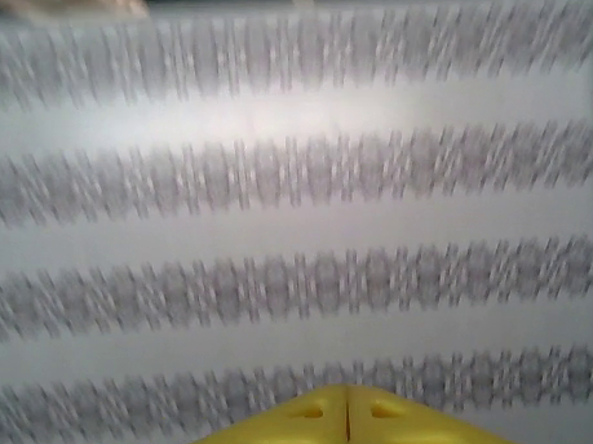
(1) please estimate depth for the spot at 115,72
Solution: 0.575 meters
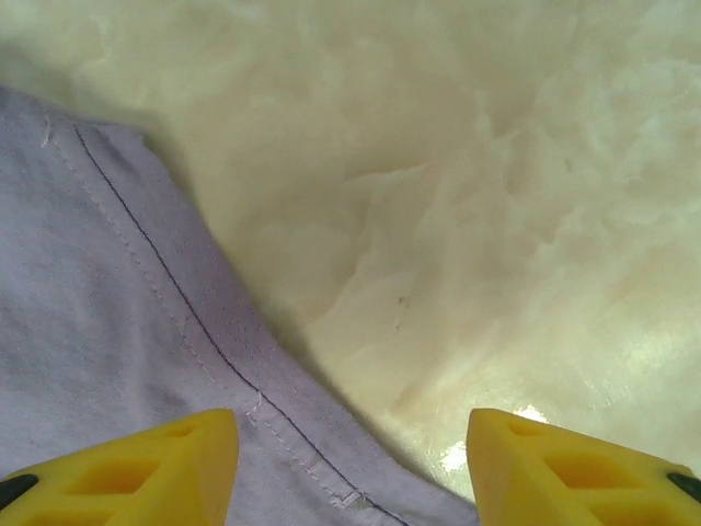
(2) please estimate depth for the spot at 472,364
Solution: 0.128 meters
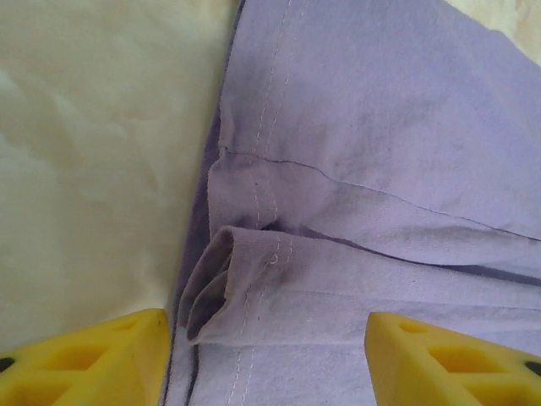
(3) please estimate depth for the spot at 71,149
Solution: 0.097 meters
